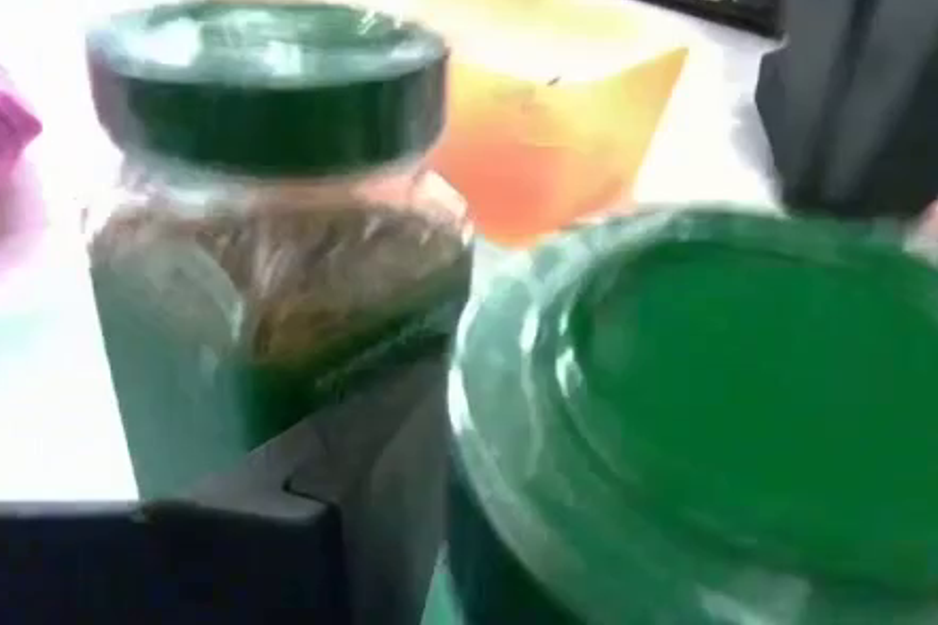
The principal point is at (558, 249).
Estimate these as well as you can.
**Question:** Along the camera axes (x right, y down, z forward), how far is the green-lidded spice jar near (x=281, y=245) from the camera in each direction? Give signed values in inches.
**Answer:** (-1.2, 0.0, 3.1)

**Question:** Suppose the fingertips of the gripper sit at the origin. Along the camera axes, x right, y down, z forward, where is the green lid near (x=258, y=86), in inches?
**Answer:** (-1.6, -1.4, -1.5)

